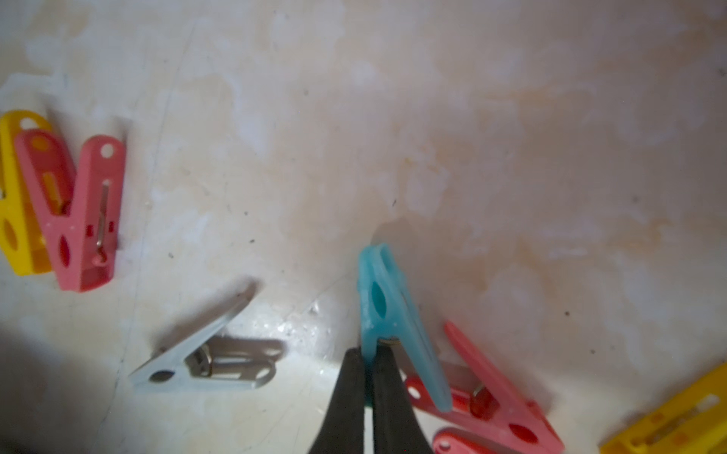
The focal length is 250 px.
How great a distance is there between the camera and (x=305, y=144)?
0.295 ft

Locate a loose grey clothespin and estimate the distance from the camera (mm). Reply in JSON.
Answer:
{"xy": [205, 361], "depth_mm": 99}

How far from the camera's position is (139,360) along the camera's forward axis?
11.0 cm

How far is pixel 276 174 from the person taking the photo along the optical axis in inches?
3.64

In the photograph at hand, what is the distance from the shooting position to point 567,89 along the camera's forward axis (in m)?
0.080

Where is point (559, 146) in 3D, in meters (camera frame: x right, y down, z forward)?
(0.064, -0.024, 0.083)

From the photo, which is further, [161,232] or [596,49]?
[161,232]

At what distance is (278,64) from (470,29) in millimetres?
63

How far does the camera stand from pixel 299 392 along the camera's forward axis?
0.349ft

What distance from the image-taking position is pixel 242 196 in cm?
9.5

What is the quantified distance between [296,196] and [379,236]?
3.3 centimetres

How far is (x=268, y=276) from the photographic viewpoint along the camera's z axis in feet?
0.325

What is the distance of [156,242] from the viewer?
3.97 inches

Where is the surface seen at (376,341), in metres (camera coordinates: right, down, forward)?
(0.004, 0.036, 0.085)

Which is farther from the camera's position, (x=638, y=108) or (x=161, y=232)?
(x=161, y=232)

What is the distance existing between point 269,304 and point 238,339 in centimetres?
2.1

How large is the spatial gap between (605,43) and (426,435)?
0.143 m
